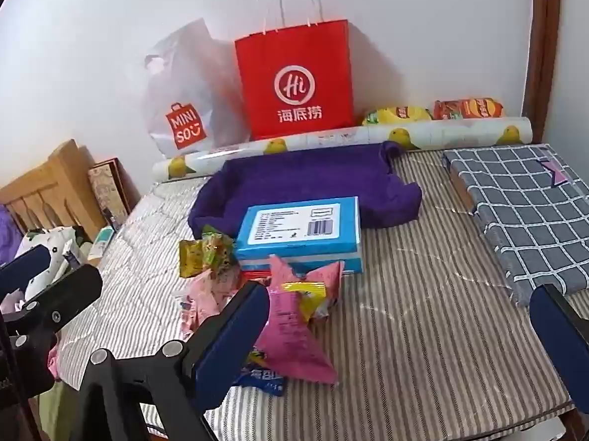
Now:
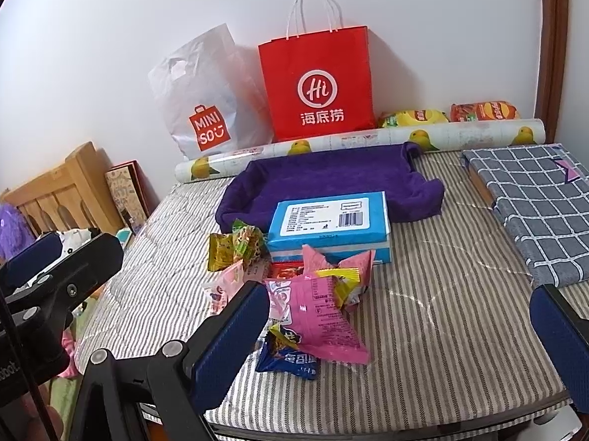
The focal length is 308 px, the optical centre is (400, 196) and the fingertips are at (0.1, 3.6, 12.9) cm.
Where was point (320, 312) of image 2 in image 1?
[284, 330]
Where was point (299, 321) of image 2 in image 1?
[264, 337]
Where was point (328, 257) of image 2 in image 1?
[296, 267]
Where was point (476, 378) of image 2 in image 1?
[448, 398]
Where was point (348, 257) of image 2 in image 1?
[317, 269]
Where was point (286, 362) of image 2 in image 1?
[252, 377]
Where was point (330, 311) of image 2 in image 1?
[293, 328]
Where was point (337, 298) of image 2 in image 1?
[301, 314]
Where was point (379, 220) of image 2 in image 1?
[350, 228]
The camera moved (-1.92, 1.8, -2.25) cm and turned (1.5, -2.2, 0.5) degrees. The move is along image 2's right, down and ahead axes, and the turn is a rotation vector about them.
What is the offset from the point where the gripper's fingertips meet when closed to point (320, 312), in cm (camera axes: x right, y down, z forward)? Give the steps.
Match in image 1: (284, 330)
Lens distortion: too large to triangulate
Depth ~ 26.4 cm
Right of the camera ~ -7.4 cm
Down from the camera ~ 10.8 cm
Offset = (right, down, depth) - fingertips = (-7.4, 10.8, 26.4) - (0.1, 3.6, 12.9) = (-7.5, 7.2, 13.5) cm
Is that point where the fingertips would close? no
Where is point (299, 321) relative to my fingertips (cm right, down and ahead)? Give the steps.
Match in image 1: (264, 337)
Lens distortion: too large to triangulate
Depth ~ 25.9 cm
Right of the camera ~ -9.5 cm
Down from the camera ~ 11.7 cm
Offset = (right, down, depth) - fingertips = (-9.5, 11.7, 25.9) - (0.1, 3.6, 12.9) = (-9.6, 8.1, 13.0) cm
Is that point where the fingertips would close? no
